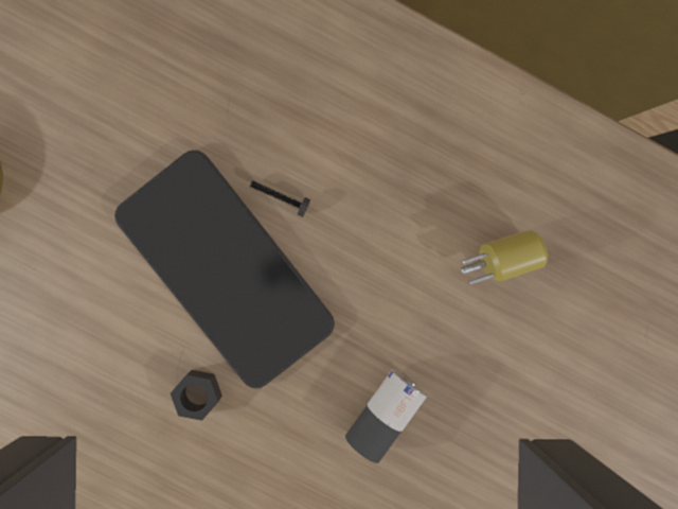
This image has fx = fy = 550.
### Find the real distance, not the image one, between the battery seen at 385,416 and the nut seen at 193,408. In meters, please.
That's roughly 0.117 meters.

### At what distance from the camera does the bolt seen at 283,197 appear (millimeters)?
About 333 millimeters from the camera.

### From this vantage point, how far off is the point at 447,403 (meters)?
Its depth is about 0.349 meters.

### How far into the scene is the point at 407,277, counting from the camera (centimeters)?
The point at 407,277 sits about 34.5 centimeters away.

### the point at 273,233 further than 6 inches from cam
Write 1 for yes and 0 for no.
1

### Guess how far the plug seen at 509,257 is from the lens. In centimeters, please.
That's 31.4 centimeters.

